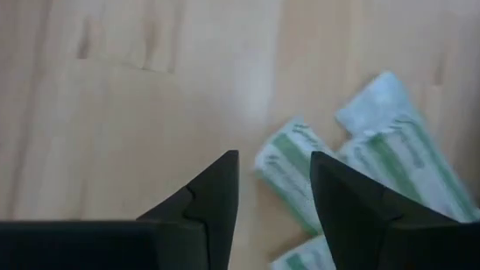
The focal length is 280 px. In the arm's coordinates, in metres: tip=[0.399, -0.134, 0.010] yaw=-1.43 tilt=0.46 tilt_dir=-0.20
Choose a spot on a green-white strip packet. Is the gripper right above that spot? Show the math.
Green-white strip packet: at (284, 155)
Going straight down, the gripper lands at: (258, 154)
Error right in the picture ~ 0.013 m
Error up in the picture ~ 0.000 m
Picture right, in the arm's axes = (cos(yaw), sin(yaw)) = (cos(-1.43), sin(-1.43)) = (0.140, -0.990)
Picture up, in the arm's axes = (-sin(yaw), cos(yaw)) = (0.990, 0.140)
Move = error right * picture right + error up * picture up = 0.013 * (0.140, -0.990) + 0.000 * (0.990, 0.140) = (0.002, -0.013) m
Goal = tip + move = (0.399, -0.134) + (0.002, -0.013) = (0.401, -0.147) m
Length of the move = sqrt(0.002**2 + (-0.013)**2) = 0.013 m
Lined up (within 0.02 m)? 0.013 < 0.02, so yes
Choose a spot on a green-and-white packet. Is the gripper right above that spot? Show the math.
Green-and-white packet: at (391, 151)
Going straight down, the gripper lands at: (258, 154)
Error right in the picture ~ 0.075 m
Error up in the picture ~ 0.001 m
Picture right, in the arm's axes = (cos(yaw), sin(yaw)) = (cos(-1.43), sin(-1.43)) = (0.140, -0.990)
Picture up, in the arm's axes = (-sin(yaw), cos(yaw)) = (0.990, 0.140)
Move = error right * picture right + error up * picture up = 0.075 * (0.140, -0.990) + 0.001 * (0.990, 0.140) = (0.011, -0.074) m
Goal = tip + move = (0.399, -0.134) + (0.011, -0.074) = (0.410, -0.208) m
Length of the move = sqrt(0.011**2 + (-0.074)**2) = 0.075 m
Lined up (within 0.02 m)? 0.075 >= 0.02, so no
